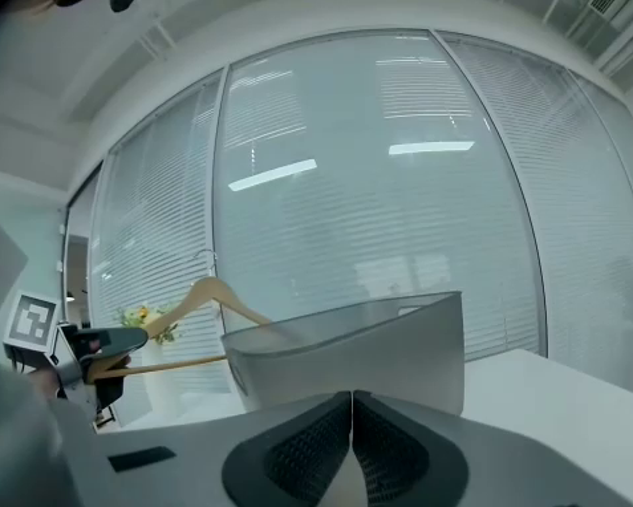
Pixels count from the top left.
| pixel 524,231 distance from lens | 45.5 centimeters |
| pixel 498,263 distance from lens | 46.4 centimeters |
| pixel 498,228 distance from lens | 48.2 centimeters |
